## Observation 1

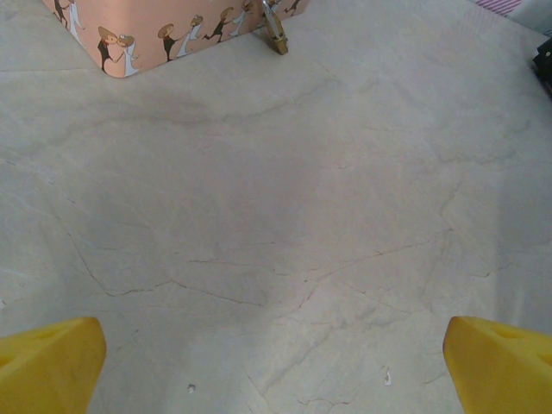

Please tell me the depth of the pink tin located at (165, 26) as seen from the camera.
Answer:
23 cm or so.
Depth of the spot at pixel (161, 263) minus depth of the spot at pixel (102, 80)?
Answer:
Depth difference is -3 cm.
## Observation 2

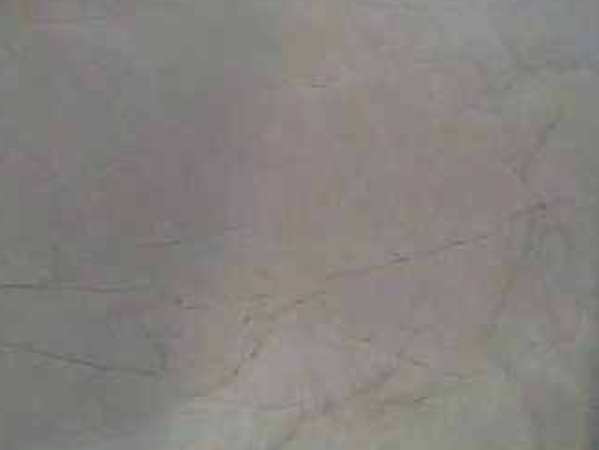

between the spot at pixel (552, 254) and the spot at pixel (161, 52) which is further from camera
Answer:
the spot at pixel (552, 254)
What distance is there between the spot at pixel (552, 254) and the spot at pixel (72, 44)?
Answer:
About 23 cm.
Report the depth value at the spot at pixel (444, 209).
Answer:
Maybe 31 cm.
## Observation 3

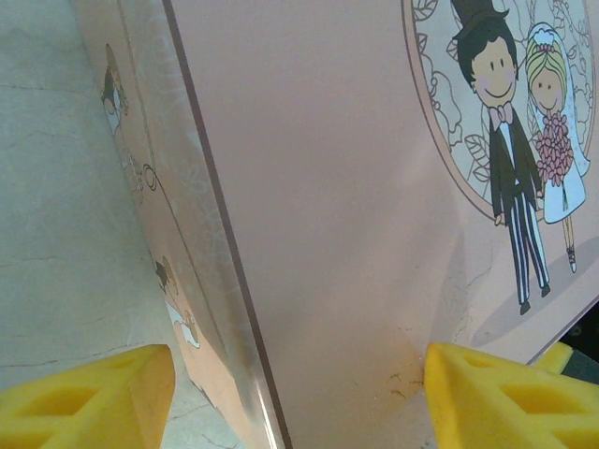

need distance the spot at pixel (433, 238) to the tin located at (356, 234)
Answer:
roughly 3 cm
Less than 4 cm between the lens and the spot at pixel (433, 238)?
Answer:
Nope
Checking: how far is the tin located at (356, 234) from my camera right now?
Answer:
Approximately 8 cm.
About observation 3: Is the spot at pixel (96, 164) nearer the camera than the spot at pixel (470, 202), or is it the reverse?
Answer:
The spot at pixel (470, 202) is nearer.
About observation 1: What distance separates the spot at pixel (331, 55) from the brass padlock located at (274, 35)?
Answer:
Straight line: 8 cm.
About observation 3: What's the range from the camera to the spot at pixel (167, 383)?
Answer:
Approximately 9 cm.
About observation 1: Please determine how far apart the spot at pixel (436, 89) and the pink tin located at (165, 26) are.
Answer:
They're about 33 cm apart.
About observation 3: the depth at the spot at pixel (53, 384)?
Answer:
Maybe 7 cm.
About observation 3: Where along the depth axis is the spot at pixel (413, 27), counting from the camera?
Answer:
Estimated at 9 cm.
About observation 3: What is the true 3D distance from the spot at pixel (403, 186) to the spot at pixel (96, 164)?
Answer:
Roughly 11 cm.
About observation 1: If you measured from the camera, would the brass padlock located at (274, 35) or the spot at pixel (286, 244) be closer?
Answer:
Should be the spot at pixel (286, 244).
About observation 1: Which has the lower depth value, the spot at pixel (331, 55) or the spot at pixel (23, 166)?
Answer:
the spot at pixel (23, 166)
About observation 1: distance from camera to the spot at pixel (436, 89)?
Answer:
About 41 cm from the camera.
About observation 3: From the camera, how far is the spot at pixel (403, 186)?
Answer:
Somewhere near 9 cm.
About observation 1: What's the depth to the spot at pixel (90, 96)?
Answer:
Somewhere near 23 cm.
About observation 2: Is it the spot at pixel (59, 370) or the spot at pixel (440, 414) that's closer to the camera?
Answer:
The spot at pixel (59, 370) is nearer the lens.
